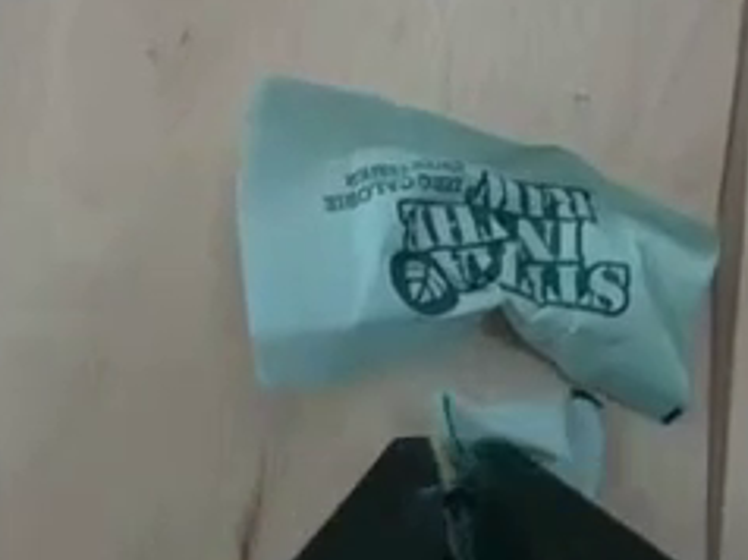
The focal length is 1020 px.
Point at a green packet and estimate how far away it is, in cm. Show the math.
Location: (422, 224)
Endpoints: (239, 228), (711, 270)
Apparent span = √((711 − 239)² + (270 − 228)²) = 474 px
Actual span ≈ 5.5 cm
Distance = focal length × actual span / apparent span = 1020 × 5.5 / 474 = 11.8 cm
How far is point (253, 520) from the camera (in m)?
0.119
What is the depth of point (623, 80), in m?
0.132
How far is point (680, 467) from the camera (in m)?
0.123
